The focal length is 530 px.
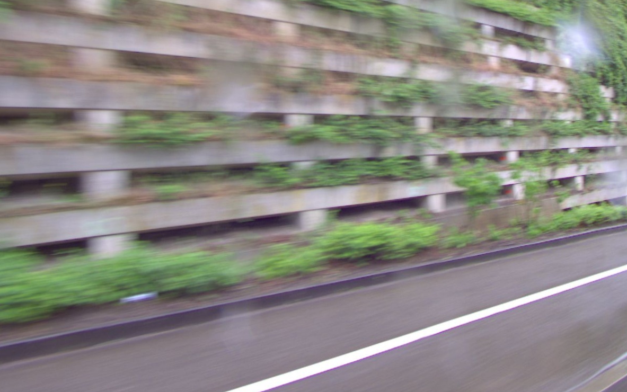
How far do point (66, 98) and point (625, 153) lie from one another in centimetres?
1218

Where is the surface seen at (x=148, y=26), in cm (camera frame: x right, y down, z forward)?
(-172, -172, 564)

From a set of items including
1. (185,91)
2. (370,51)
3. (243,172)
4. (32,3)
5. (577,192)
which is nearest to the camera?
(32,3)

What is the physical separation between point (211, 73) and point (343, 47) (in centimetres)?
202

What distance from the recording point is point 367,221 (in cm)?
713

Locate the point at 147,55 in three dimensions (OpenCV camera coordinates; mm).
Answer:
(-1805, -1481, 5876)

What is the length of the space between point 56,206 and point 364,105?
4088mm

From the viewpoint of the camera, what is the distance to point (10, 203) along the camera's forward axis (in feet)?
16.3

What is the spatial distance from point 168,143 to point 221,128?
25.4 inches

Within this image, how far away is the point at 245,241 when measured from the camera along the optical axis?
6043 millimetres

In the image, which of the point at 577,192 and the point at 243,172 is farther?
the point at 577,192

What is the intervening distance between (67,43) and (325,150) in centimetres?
314

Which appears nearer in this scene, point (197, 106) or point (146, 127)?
point (146, 127)

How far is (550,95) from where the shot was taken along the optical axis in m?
10.5

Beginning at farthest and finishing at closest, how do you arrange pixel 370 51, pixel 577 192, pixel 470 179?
pixel 577 192 → pixel 370 51 → pixel 470 179

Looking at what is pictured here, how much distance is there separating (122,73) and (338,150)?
2810mm

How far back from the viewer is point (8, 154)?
484 centimetres

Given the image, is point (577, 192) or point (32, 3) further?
point (577, 192)

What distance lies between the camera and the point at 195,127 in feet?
19.4

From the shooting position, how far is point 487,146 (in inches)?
356

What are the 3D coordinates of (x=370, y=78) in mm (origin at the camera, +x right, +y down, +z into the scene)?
(861, -1706, 7798)

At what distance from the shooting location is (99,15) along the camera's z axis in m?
5.45

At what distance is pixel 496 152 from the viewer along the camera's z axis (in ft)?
31.9
